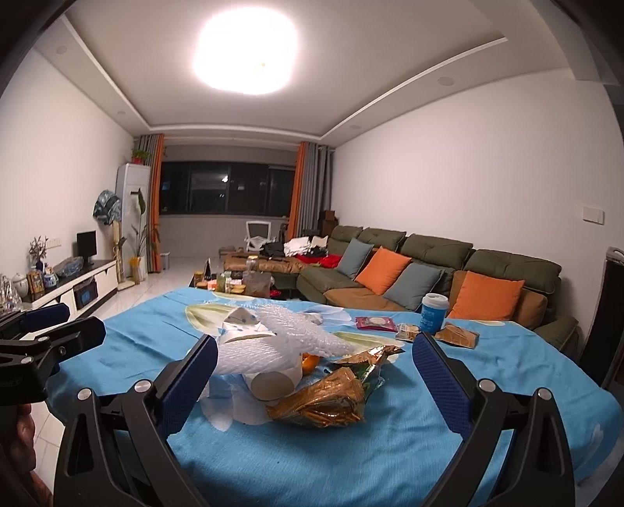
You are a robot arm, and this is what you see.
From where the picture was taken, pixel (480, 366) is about 29 centimeters away.
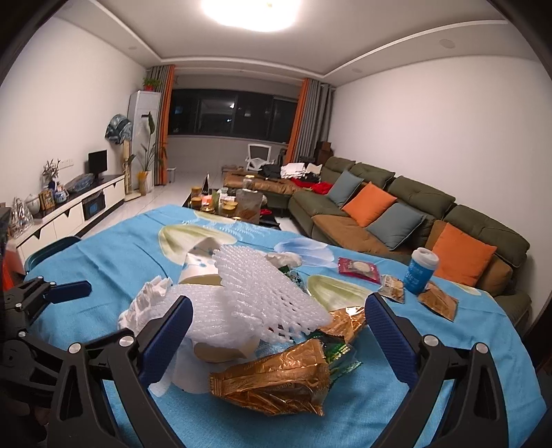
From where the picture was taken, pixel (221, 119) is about 386 centimeters away.
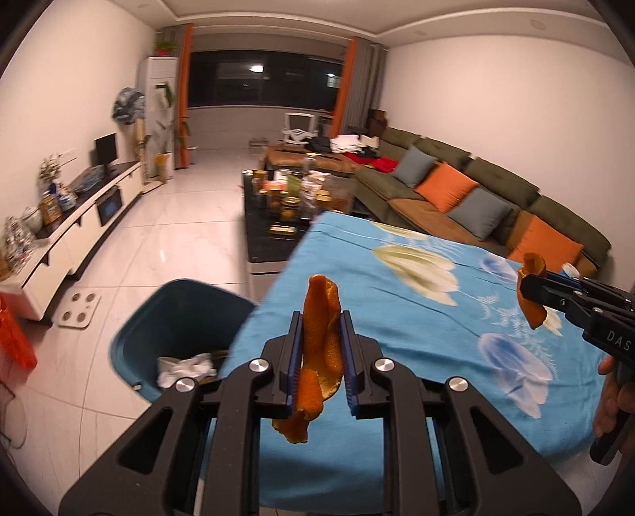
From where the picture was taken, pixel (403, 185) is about 206 centimeters away.
